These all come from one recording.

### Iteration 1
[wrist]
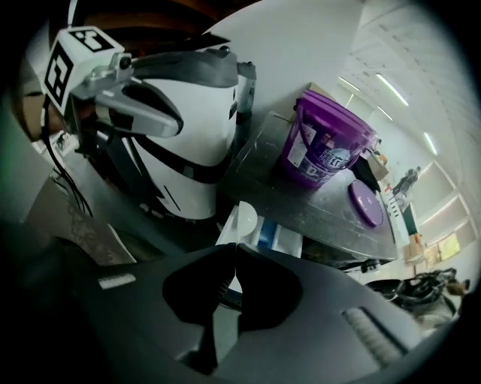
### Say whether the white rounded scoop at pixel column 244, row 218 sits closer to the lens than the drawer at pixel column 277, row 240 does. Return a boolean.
true

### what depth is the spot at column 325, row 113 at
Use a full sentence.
The estimated depth of the spot at column 325, row 113 from the camera is 4.9 in.

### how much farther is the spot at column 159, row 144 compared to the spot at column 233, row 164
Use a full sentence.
Relative to the spot at column 233, row 164, the spot at column 159, row 144 is further back by 3.4 in.


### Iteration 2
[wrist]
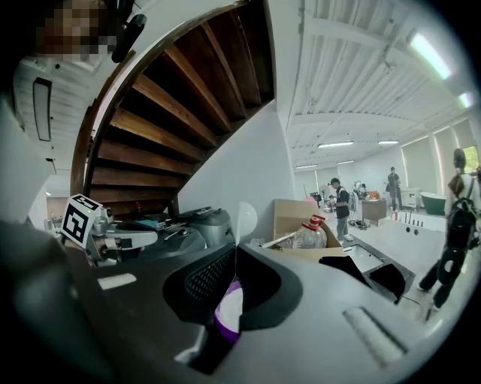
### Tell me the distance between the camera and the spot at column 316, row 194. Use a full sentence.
Along the camera's viewing axis, the spot at column 316, row 194 is 193.0 in out.

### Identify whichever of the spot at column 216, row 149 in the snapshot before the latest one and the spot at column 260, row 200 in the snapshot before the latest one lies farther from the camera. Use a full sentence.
Between the spot at column 216, row 149 in the snapshot before the latest one and the spot at column 260, row 200 in the snapshot before the latest one, the greater distance from the camera belongs to the spot at column 216, row 149 in the snapshot before the latest one.

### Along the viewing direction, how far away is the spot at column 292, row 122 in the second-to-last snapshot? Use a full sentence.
The camera's distance to the spot at column 292, row 122 in the second-to-last snapshot comes out to 18.8 in.

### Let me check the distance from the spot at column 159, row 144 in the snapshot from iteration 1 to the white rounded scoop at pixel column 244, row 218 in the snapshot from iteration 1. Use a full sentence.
The direct distance between the spot at column 159, row 144 in the snapshot from iteration 1 and the white rounded scoop at pixel column 244, row 218 in the snapshot from iteration 1 works out to 14.8 in.

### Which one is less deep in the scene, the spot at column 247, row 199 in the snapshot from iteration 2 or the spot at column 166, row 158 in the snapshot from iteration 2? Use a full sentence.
Between the spot at column 247, row 199 in the snapshot from iteration 2 and the spot at column 166, row 158 in the snapshot from iteration 2, the one closer to the camera is the spot at column 166, row 158 in the snapshot from iteration 2.

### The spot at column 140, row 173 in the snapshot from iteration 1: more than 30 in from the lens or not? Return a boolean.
false

